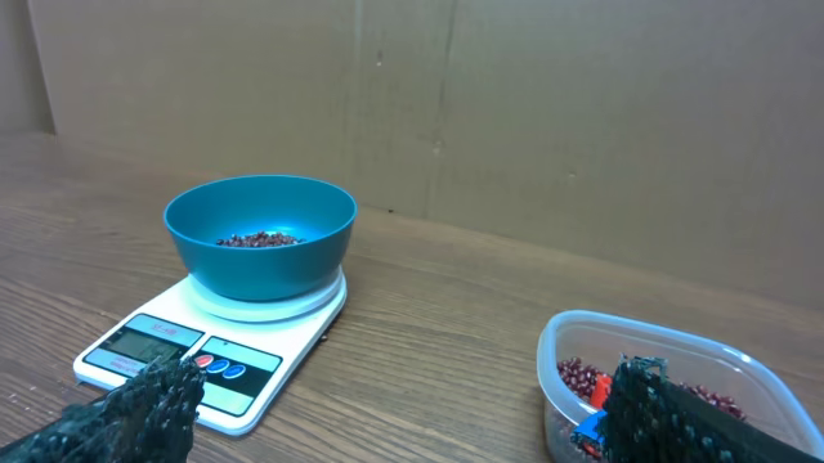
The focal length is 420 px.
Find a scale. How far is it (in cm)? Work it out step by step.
Location: (247, 340)
Opposite edges: (73, 362), (309, 350)
Size in pixels = √((309 - 73)² + (362 - 350)²) = 236 px
Actual size ≈ 17.4 cm
Depth = focal length · actual size / size in pixels = 420 · 17.4 / 236 = 31.0 cm
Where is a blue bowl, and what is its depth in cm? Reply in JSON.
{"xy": [299, 206], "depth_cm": 46.4}
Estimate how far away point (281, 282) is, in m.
0.344
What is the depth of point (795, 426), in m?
0.256
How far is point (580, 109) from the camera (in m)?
0.533
